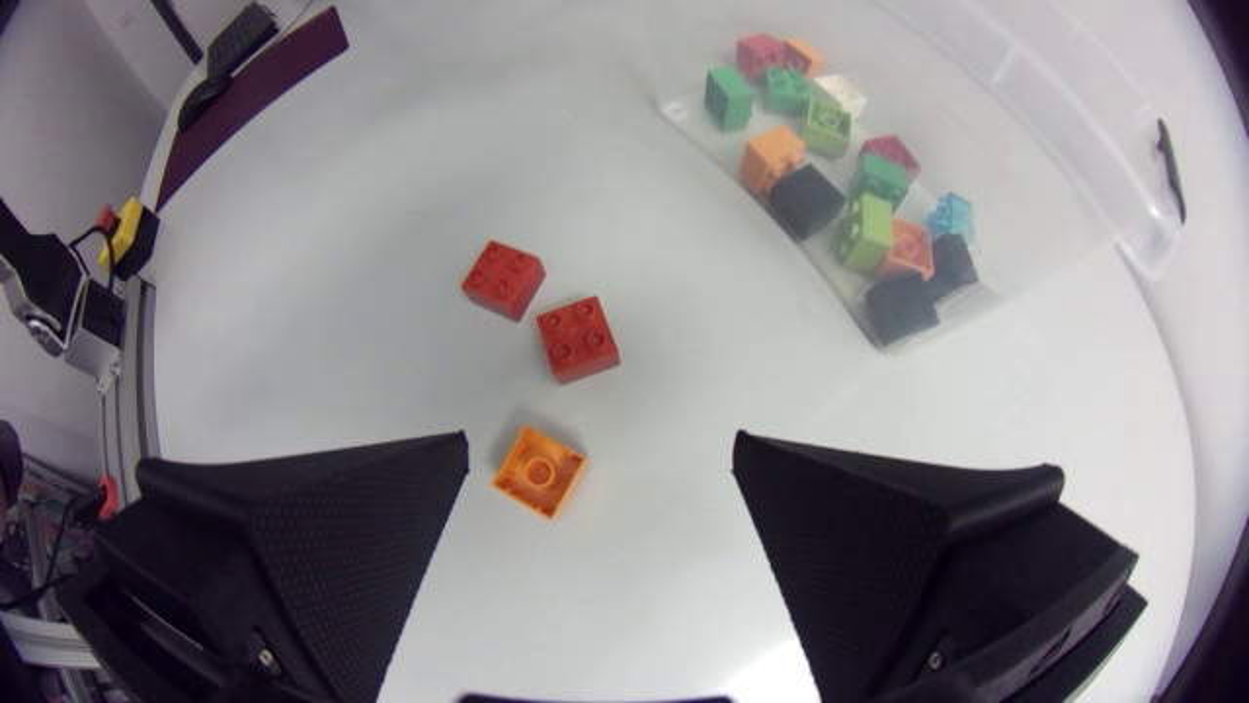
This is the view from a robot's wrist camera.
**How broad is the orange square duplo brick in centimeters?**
3.3 centimetres.

